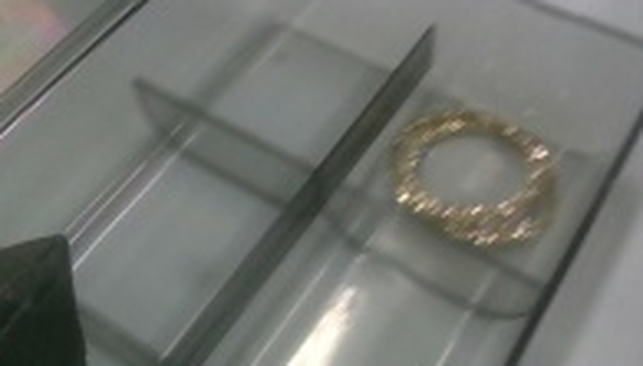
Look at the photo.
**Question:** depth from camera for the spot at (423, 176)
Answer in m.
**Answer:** 0.203

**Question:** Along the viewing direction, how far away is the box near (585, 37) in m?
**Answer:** 0.235

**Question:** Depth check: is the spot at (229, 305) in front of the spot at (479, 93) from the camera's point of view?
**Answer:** yes

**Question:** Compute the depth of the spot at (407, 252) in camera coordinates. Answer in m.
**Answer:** 0.190

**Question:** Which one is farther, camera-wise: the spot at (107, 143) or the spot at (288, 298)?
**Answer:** spot at (107, 143)

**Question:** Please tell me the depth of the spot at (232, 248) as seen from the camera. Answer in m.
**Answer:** 0.191

